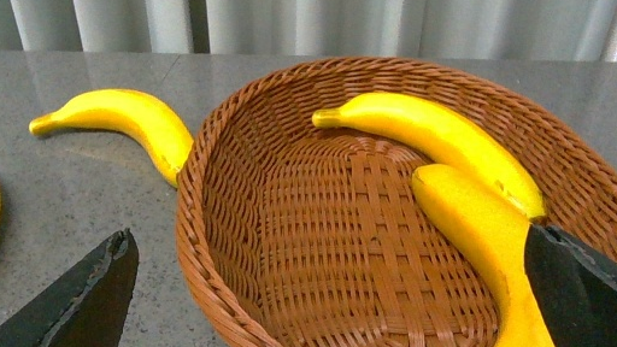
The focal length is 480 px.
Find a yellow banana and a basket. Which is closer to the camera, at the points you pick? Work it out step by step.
Yellow banana: pixel (425, 125), depth ≈ 37.7 cm
Basket: pixel (316, 265), depth ≈ 29.2 cm
Depths: 29.2 < 37.7
Answer: basket
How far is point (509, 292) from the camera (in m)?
0.234
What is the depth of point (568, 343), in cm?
8.8
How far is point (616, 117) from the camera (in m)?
0.480
